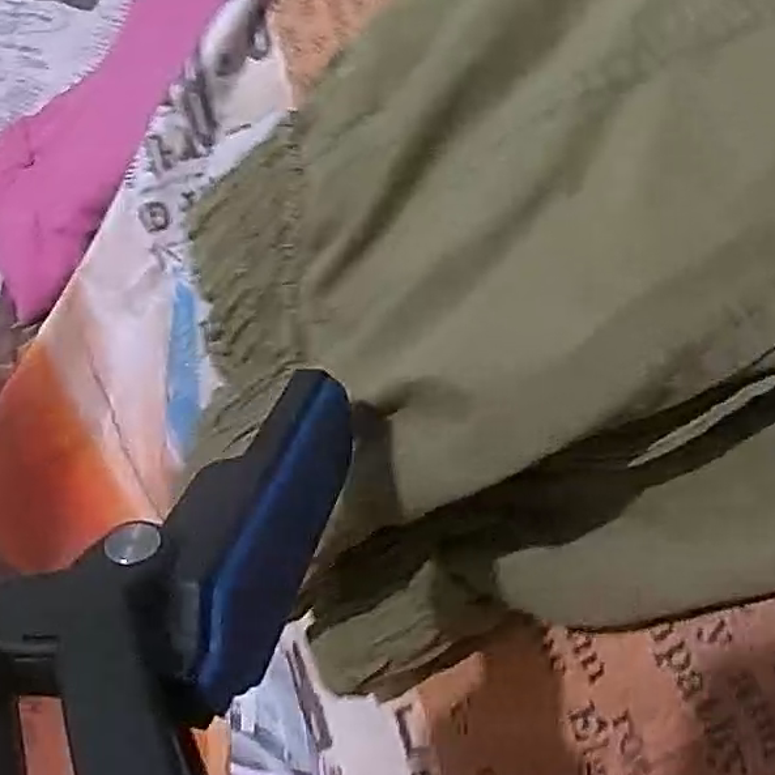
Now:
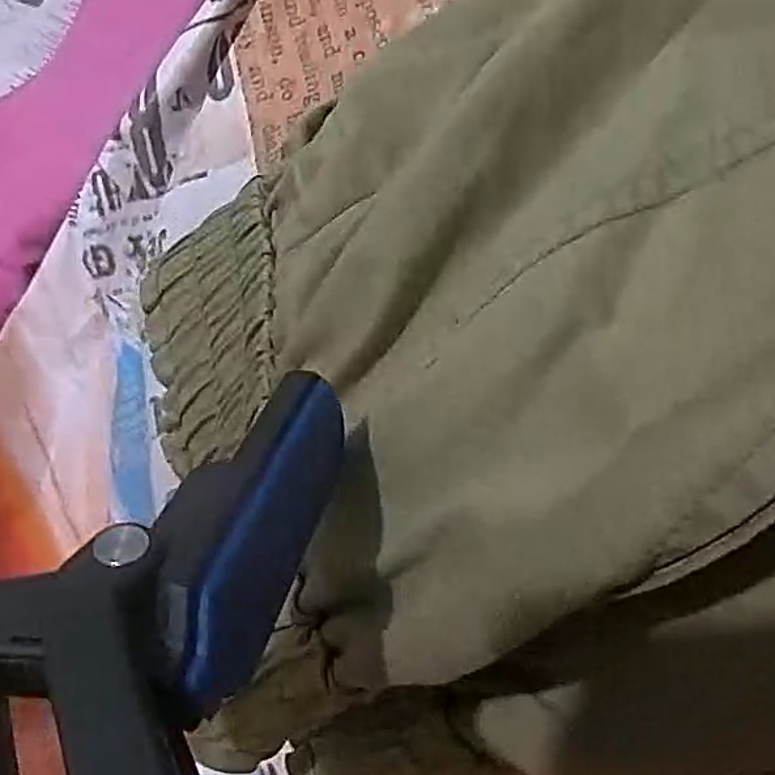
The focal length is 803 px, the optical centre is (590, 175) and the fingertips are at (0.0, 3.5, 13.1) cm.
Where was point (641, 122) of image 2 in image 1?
[616, 17]
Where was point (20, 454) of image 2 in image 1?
[81, 398]
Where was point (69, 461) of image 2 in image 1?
[127, 400]
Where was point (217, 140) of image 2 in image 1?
[259, 96]
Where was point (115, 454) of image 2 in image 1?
[170, 387]
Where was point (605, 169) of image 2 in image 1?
[582, 58]
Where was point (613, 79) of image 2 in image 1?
out of view
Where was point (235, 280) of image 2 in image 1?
[267, 196]
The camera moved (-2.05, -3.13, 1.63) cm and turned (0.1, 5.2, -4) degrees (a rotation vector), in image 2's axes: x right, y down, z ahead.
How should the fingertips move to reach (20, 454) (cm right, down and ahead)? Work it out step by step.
In image 1: (81, 398)
Lens distortion: too large to triangulate
Estimated depth: about 24.8 cm
Right of the camera: about -22.9 cm
Down from the camera: about 11.2 cm
From the fingertips = (right, down, depth) - fingertips = (-22.9, 11.2, 24.8) - (0.0, 3.5, 13.1) = (-22.9, 7.7, 11.7) cm
Between the fingers? no
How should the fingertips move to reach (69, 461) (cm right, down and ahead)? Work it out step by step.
In image 1: (127, 400)
Lens distortion: too large to triangulate
Estimated depth: about 25.4 cm
Right of the camera: about -20.6 cm
Down from the camera: about 11.4 cm
From the fingertips = (right, down, depth) - fingertips = (-20.6, 11.4, 25.4) - (0.0, 3.5, 13.1) = (-20.6, 7.9, 12.3) cm
Between the fingers? no
